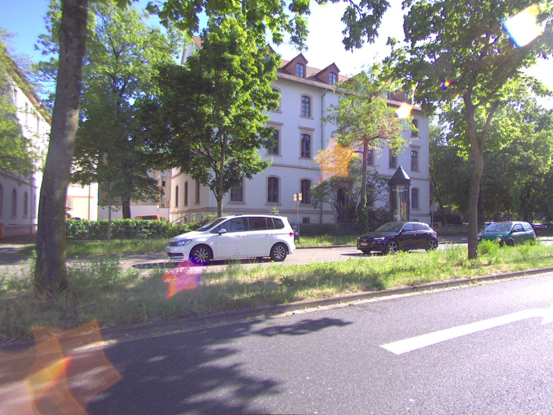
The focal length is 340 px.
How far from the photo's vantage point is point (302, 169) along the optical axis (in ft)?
105

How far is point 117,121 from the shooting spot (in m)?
14.6

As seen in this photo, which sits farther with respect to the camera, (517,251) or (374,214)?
(374,214)

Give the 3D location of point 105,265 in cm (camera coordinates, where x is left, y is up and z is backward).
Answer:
(283, -92, -561)

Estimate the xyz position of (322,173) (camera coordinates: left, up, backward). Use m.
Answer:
(-4.39, 3.14, -32.44)

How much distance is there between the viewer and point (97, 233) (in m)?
20.7

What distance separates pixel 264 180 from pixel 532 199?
33506mm

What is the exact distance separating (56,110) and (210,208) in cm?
2304

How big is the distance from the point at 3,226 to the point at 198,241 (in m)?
23.8

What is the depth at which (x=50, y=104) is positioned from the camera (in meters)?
4.55

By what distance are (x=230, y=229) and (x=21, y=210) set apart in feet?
94.7

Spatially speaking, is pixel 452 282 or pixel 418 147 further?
pixel 418 147

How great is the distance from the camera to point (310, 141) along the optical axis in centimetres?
3238

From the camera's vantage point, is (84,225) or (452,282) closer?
(452,282)

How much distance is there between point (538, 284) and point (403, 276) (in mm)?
3159

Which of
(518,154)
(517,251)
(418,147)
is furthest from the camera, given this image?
(418,147)

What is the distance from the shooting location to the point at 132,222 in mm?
21775

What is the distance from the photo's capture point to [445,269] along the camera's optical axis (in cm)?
814

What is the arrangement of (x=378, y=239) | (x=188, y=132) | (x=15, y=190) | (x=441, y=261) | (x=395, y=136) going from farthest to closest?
1. (x=15, y=190)
2. (x=395, y=136)
3. (x=188, y=132)
4. (x=378, y=239)
5. (x=441, y=261)

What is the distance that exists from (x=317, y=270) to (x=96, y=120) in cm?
1254

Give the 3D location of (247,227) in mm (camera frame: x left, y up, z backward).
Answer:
(960, -644, -11482)

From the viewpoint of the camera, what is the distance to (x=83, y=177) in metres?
14.7

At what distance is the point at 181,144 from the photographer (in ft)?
67.1
